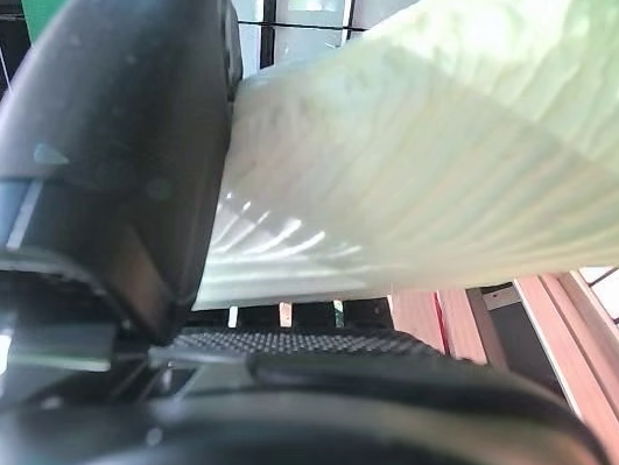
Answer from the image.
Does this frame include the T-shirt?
No
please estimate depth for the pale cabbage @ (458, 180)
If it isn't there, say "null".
3.3 in
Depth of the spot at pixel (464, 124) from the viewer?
3.2 in
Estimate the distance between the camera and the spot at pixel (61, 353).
1.8 in
